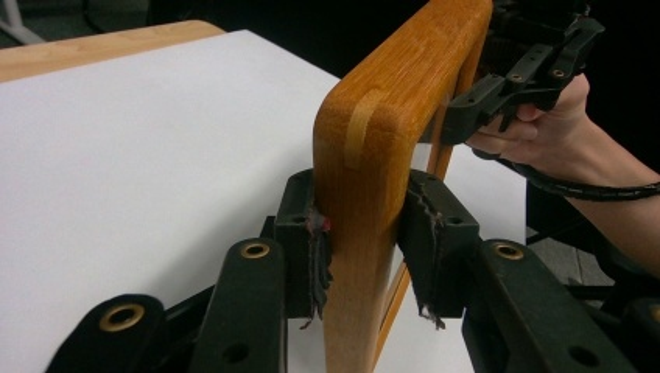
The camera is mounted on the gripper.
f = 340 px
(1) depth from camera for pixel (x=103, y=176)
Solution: 26.0 cm.
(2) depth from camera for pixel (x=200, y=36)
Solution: 52.9 cm.
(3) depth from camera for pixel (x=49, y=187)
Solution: 23.9 cm.
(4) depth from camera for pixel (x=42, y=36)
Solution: 136.5 cm.
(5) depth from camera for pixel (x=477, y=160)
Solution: 48.6 cm.
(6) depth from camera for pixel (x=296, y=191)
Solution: 9.2 cm.
